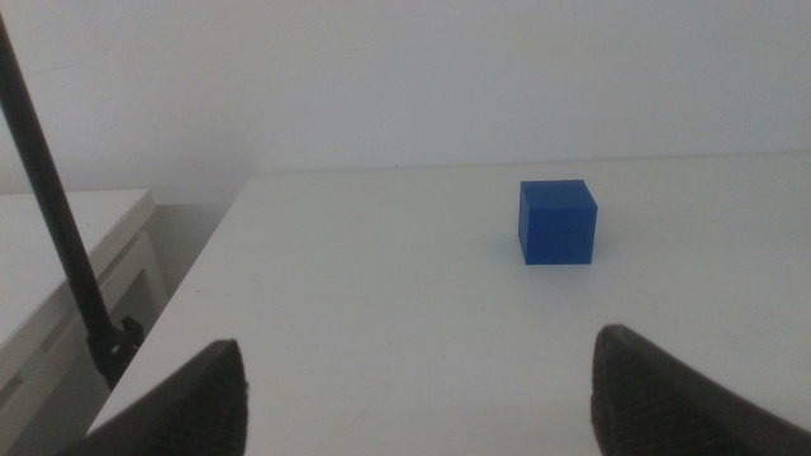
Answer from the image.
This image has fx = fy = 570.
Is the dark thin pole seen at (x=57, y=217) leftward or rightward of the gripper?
left
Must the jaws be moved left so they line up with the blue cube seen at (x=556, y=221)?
no
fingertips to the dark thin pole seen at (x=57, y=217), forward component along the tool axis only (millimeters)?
about 294 mm
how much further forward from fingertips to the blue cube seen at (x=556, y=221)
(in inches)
about 12.4 in
